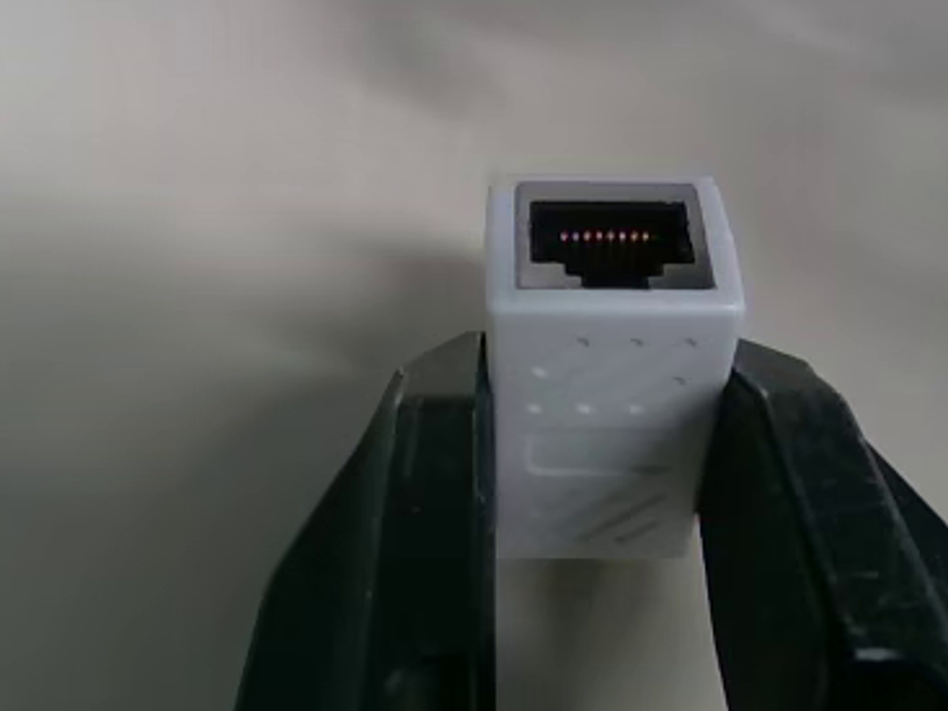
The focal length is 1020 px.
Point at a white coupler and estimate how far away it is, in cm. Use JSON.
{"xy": [610, 314], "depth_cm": 8.1}
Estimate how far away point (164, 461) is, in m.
0.099
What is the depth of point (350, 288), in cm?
11.0
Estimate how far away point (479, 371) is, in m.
0.086
